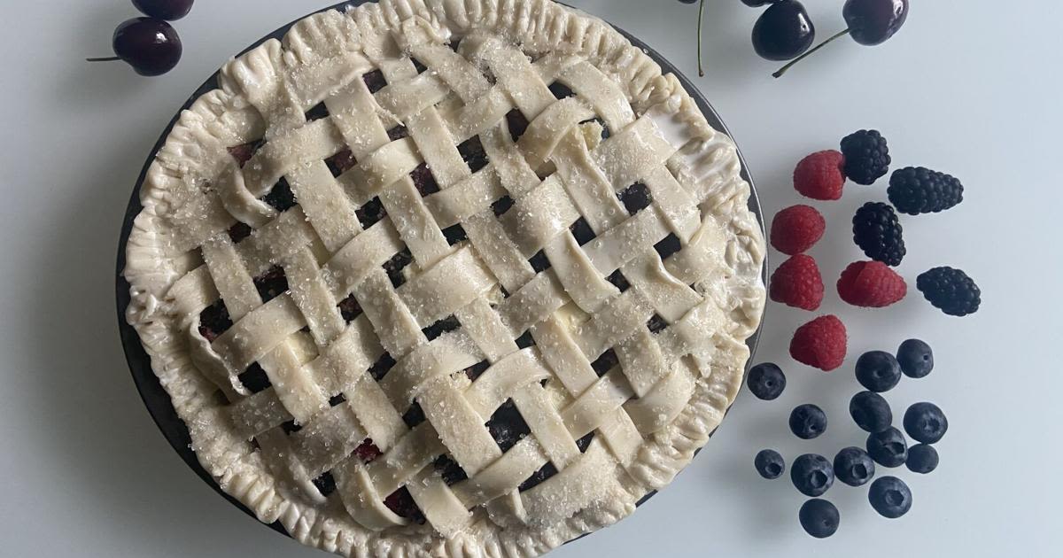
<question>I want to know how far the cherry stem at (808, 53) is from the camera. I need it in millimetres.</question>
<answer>419</answer>
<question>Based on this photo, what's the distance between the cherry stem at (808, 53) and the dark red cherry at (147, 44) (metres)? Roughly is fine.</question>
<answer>0.25</answer>
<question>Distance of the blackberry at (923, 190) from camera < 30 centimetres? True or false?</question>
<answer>False.</answer>
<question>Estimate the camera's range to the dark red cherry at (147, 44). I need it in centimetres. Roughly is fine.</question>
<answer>40</answer>
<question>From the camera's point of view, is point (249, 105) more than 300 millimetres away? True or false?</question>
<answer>True.</answer>
